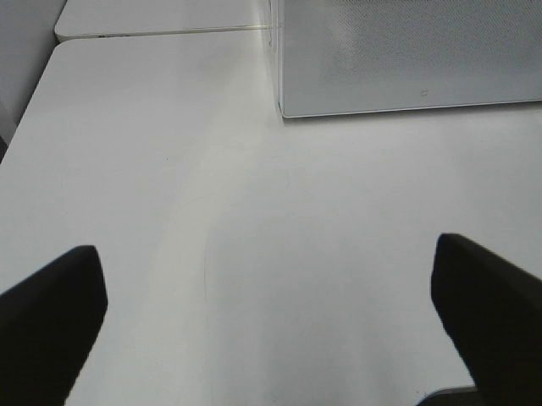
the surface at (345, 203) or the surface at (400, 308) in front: The surface at (400, 308)
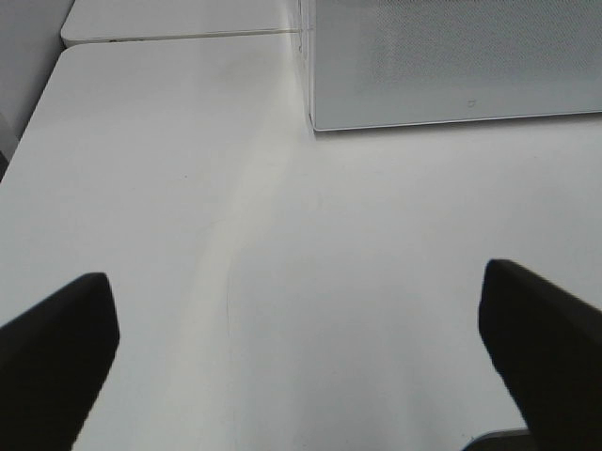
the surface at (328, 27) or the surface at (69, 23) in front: The surface at (328, 27)
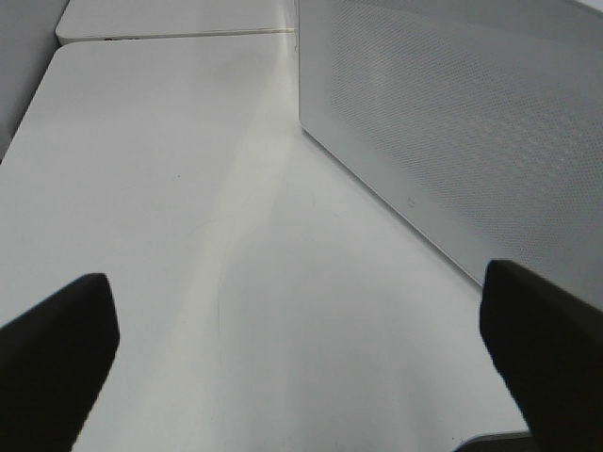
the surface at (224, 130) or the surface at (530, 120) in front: The surface at (530, 120)
